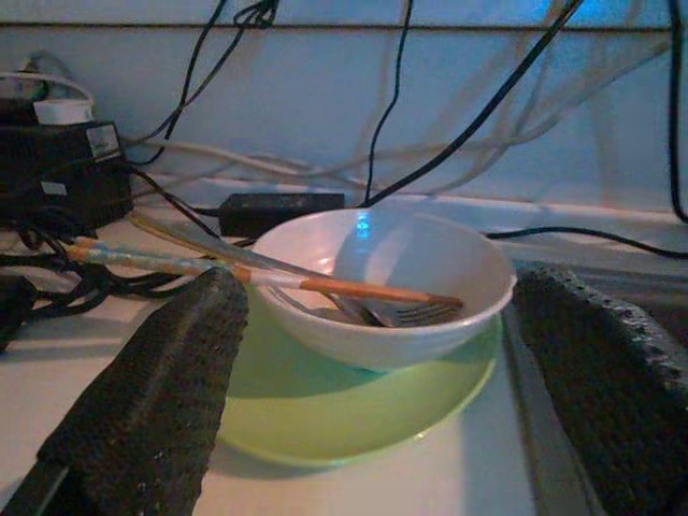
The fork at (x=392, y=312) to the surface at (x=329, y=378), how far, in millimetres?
~56 mm

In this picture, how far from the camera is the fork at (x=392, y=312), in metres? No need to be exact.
~0.27 m

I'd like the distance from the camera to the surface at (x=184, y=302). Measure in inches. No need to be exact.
~3 in

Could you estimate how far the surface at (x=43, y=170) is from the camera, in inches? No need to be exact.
~16 in

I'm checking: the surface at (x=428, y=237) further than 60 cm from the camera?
no

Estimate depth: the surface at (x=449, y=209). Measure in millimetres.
~455 mm

